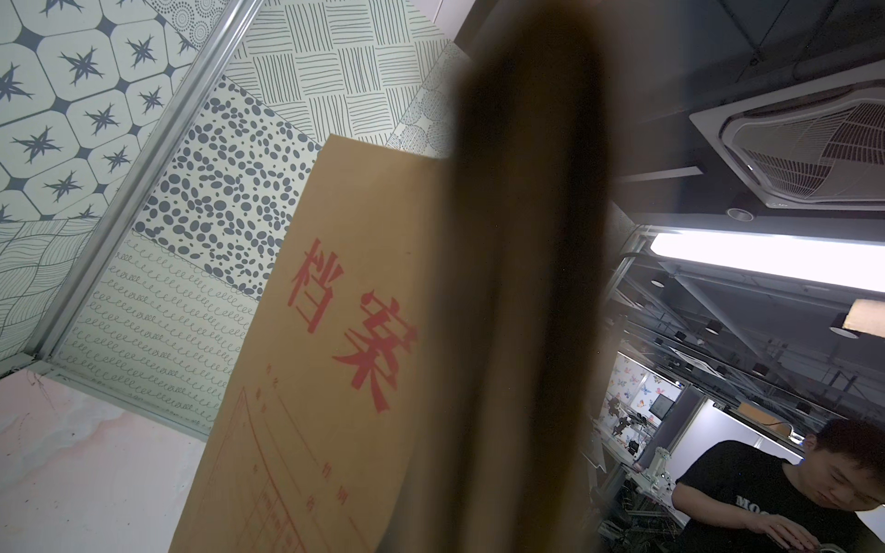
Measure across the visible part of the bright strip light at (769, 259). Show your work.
Physical span ≈ 7.2 cm
Edges: (767, 273), (773, 235)
Span in the image = sqrt((773 - 767)^2 + (273 - 235)^2) = 38 px
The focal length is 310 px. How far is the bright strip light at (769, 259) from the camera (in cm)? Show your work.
Distance from the camera = focal length * physical span / span in the image = 310 * 7.2 / 38 = 58.7 cm
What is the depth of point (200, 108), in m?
0.602
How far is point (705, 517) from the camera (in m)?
1.046
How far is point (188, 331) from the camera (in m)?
0.663
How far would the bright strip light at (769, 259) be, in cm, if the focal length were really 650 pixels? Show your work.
Distance from the camera = focal length * physical span / span in the image = 650 * 7.2 / 38 = 123.2 cm
